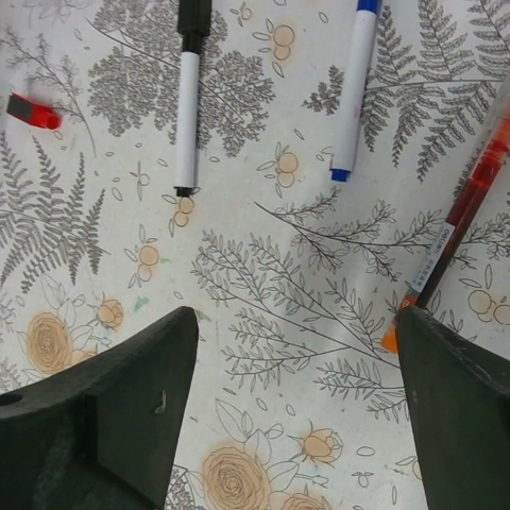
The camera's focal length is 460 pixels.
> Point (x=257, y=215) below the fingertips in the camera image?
No.
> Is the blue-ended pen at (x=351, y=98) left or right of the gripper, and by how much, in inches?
Roughly 0.9 inches right.
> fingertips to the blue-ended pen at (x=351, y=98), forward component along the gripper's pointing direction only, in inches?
I'd say 3.8 inches.
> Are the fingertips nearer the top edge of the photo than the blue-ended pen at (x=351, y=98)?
No.
